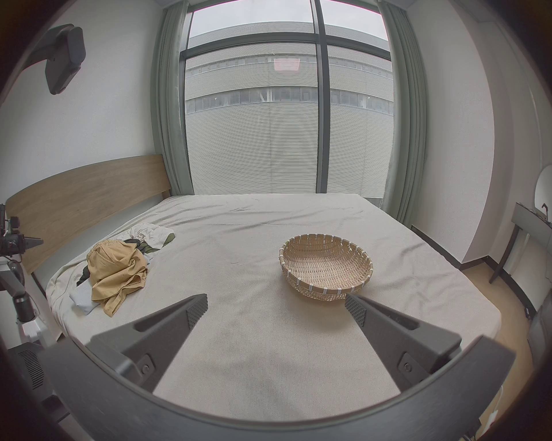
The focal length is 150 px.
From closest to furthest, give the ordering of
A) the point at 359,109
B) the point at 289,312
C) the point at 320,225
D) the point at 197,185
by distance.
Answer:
the point at 289,312 < the point at 320,225 < the point at 359,109 < the point at 197,185

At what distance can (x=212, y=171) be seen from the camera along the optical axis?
1.434 m

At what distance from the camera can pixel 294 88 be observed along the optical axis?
1.110 meters

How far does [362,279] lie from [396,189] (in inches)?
55.25

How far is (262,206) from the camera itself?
106.0 centimetres

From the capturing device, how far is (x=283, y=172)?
1445 mm

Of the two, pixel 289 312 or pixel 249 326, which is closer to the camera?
pixel 249 326

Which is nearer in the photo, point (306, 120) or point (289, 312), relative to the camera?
point (289, 312)

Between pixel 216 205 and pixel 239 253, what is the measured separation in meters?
0.673

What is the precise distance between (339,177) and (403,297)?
1.245m

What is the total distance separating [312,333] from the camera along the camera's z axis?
0.278 metres

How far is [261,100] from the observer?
3.797ft

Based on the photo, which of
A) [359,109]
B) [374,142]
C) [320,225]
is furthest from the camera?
[374,142]

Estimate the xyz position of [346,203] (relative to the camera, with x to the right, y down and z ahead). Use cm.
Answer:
(56.5, -14.3, 111.1)

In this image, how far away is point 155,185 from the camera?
3.902 feet

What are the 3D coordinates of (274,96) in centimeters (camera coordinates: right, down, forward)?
(-1.2, -117.1, 114.4)

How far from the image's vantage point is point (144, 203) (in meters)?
1.128

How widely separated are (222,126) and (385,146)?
5.297ft

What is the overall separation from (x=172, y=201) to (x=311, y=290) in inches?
57.16

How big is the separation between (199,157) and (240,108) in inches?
25.21

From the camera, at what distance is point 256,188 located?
1504 mm

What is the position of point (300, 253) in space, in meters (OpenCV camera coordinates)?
(0.089, 0.113, 0.525)

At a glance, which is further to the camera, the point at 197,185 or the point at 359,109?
the point at 197,185
